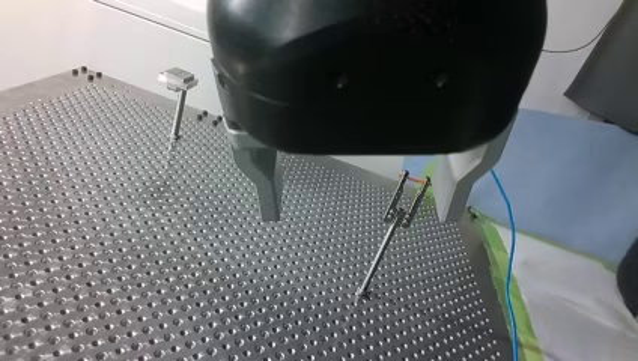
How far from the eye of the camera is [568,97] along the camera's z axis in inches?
55.53

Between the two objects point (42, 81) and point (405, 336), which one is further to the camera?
point (42, 81)

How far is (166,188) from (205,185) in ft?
0.195

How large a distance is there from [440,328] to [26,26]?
4.565ft

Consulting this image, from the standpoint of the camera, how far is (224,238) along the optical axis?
1.876 ft

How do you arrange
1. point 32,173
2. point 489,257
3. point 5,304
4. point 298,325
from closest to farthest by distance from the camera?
point 5,304 < point 298,325 < point 32,173 < point 489,257

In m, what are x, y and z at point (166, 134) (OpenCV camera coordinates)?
(-0.266, -0.101, 0.772)

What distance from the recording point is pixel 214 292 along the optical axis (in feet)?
1.586

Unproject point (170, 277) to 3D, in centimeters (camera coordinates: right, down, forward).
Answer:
(-16.1, 8.7, 48.0)

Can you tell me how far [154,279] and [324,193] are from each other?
366 mm

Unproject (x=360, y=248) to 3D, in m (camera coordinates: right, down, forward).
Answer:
(0.052, 0.078, 0.660)

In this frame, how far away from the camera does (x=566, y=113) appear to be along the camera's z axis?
56.33 inches

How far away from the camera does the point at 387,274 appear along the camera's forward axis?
625 millimetres

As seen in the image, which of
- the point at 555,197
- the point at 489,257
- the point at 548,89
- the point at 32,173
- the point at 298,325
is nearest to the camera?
the point at 298,325

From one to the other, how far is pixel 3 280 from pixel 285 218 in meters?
0.348

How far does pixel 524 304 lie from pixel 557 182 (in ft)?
1.981

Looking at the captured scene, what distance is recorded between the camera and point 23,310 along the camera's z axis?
1.250 feet

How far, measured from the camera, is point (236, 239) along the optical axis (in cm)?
57.6

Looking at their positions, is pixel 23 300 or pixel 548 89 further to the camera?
pixel 548 89

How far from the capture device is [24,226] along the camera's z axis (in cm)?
46.7

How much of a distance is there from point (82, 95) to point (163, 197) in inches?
12.79

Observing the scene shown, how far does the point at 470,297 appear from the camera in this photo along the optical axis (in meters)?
0.646
